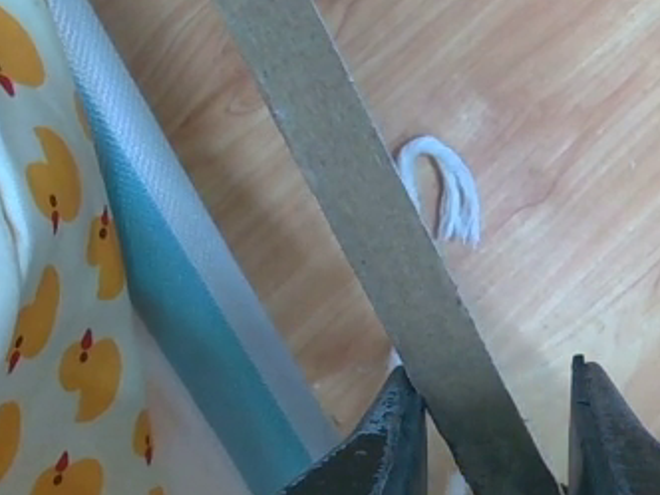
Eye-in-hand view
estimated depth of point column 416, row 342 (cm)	12
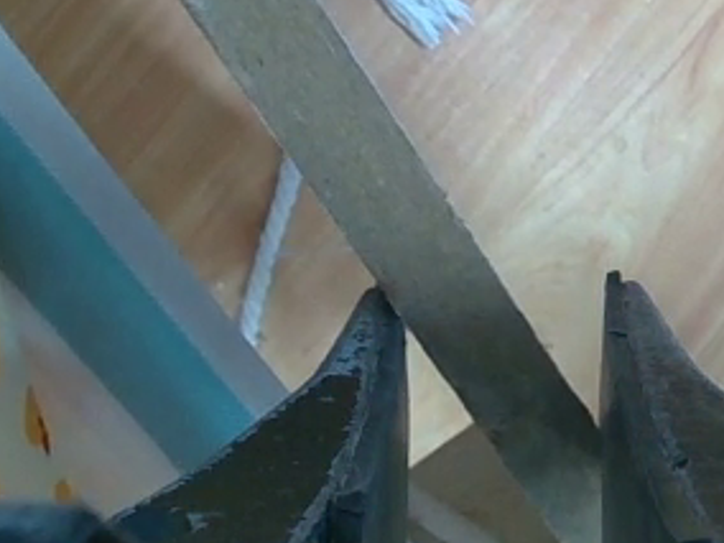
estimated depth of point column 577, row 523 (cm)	13
